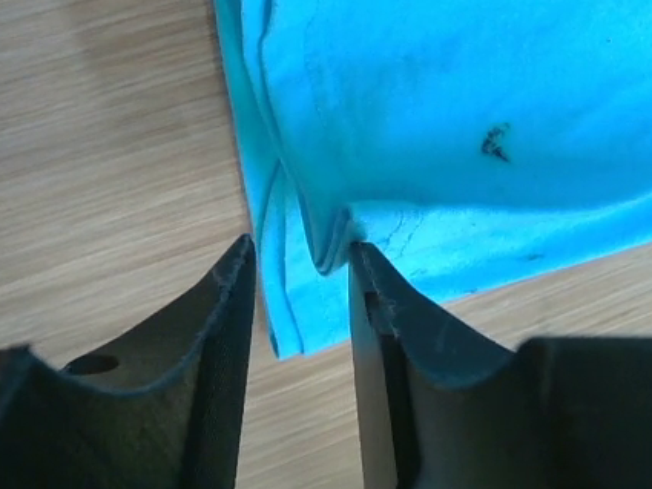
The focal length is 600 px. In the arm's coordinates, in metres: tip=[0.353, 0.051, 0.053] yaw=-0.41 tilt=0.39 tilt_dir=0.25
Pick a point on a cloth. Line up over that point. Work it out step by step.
Cloth: pixel (513, 26)
Spot straight below the gripper: (268, 167)
Error right in the picture: about 0.074 m
Error up in the picture: about 0.035 m
Picture right, in the arm's axes = (cos(yaw), sin(yaw)) = (cos(-0.41), sin(-0.41)) = (0.917, -0.399)
Picture up, in the arm's axes = (-sin(yaw), cos(yaw)) = (0.399, 0.917)
Move = error right * picture right + error up * picture up = 0.074 * (0.917, -0.399) + 0.035 * (0.399, 0.917) = (0.082, 0.003) m
Goal = tip + move = (0.353, 0.051) + (0.082, 0.003) = (0.435, 0.054) m
Length of the move = sqrt(0.082^2 + 0.003^2) = 0.082 m
Already lined up (within 0.02 m)? 0.082 >= 0.02, so no
